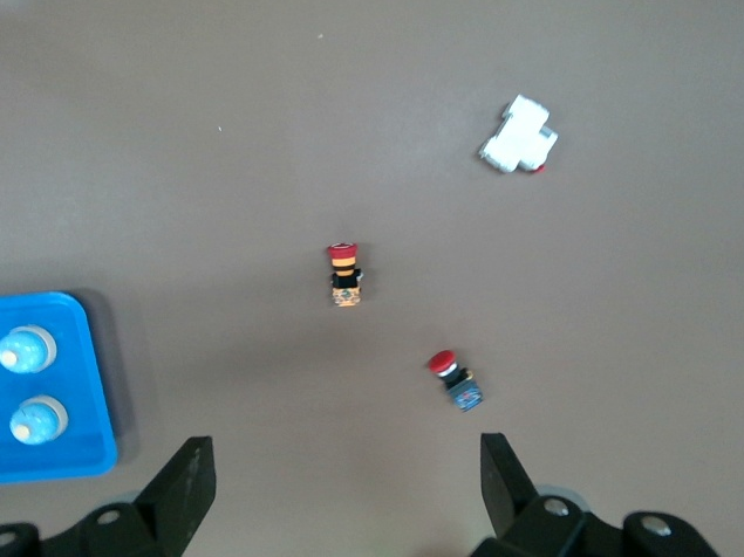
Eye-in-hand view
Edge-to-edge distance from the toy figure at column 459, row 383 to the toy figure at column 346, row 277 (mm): 125 mm
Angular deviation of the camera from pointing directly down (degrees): 11°
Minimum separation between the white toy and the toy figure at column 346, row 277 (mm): 184 mm
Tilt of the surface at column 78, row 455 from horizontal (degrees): 49°
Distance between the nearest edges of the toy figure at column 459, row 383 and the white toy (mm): 236 mm
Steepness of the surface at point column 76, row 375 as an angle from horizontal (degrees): 1°
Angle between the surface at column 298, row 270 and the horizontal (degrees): 0°
